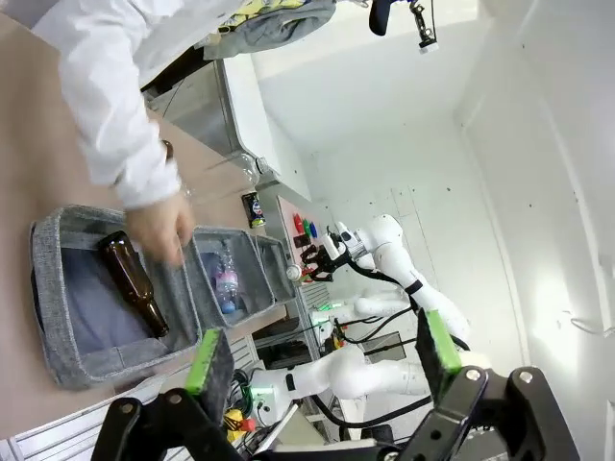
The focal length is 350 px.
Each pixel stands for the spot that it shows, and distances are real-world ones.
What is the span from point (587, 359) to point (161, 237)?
9.798ft

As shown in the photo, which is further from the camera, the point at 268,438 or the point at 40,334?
the point at 268,438

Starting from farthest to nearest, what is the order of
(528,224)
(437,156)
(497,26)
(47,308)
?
(437,156) > (528,224) > (497,26) > (47,308)

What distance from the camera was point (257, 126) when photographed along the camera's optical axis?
5.348 ft

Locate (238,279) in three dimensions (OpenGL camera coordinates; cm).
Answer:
(-18.9, -12.0, -92.9)

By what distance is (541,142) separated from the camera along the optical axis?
194.9 centimetres

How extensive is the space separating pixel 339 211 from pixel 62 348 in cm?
338.2

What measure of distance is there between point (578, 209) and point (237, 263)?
2.13m

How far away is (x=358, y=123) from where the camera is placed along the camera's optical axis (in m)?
3.09

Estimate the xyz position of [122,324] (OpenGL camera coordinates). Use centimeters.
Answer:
(-30.1, -14.3, -49.5)

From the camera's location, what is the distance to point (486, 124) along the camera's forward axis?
106.18 inches

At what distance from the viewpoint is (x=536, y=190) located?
2271 millimetres

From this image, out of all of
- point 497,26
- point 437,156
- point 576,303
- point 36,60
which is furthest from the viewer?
point 437,156

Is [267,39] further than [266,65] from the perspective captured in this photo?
No

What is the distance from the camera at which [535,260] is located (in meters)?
2.64

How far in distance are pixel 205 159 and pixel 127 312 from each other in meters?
0.61

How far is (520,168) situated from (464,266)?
132.8cm

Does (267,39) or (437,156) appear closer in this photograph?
(267,39)

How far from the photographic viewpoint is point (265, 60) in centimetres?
194.1

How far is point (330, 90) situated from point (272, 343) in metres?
1.85

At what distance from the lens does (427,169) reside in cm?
344.2

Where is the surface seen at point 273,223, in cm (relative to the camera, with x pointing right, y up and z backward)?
(-21.1, 7.7, -209.4)

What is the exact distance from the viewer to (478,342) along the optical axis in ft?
11.17
